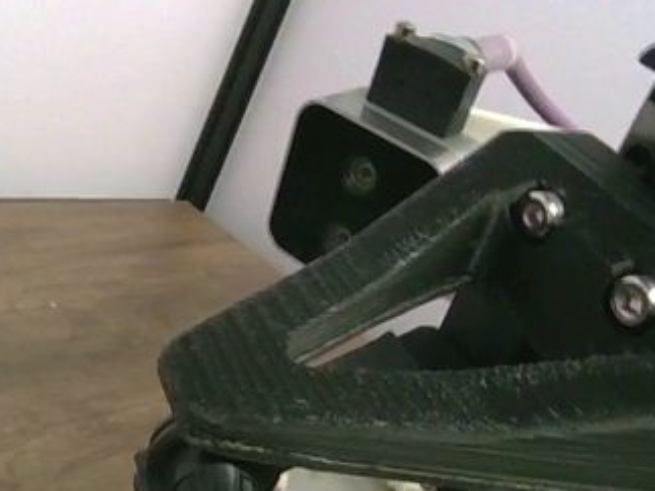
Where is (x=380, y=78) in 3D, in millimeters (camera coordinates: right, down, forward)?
(12, -39, 189)

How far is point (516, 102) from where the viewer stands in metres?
0.753

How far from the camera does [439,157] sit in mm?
179

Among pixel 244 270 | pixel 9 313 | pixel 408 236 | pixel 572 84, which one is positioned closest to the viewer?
pixel 408 236

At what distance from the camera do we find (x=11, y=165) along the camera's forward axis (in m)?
0.749

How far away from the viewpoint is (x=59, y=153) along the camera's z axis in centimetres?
78.8

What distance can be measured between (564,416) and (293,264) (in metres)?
0.811

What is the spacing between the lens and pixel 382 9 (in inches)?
32.96

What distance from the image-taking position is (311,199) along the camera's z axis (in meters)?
0.198

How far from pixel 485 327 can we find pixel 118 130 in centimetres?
73.9

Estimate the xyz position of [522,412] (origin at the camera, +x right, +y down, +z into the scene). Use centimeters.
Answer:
(2.3, 2.0, 9.7)

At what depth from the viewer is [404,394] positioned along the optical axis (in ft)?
0.321

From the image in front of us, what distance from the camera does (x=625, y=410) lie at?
0.321 ft

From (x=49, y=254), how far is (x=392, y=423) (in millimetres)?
621

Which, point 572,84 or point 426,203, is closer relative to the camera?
point 426,203

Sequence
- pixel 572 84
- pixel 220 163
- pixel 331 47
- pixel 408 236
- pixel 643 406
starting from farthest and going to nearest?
pixel 220 163 → pixel 331 47 → pixel 572 84 → pixel 408 236 → pixel 643 406

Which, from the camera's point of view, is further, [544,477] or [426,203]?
[426,203]

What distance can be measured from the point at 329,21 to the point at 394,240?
31.21 inches

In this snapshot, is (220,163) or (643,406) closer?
(643,406)

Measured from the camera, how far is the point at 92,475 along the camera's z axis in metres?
0.447

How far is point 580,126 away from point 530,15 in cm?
11.3

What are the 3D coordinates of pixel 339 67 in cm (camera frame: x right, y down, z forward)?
(1.1, -19.0, 86.9)

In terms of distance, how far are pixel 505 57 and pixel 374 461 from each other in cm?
13.8
